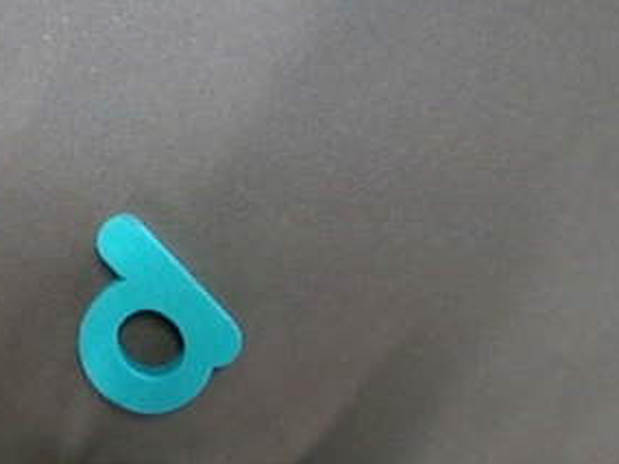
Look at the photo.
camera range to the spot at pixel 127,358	14.5 cm
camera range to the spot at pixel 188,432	15.1 cm
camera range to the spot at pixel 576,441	16.7 cm
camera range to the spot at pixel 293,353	15.4 cm
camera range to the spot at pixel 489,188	15.7 cm
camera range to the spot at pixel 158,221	14.6 cm
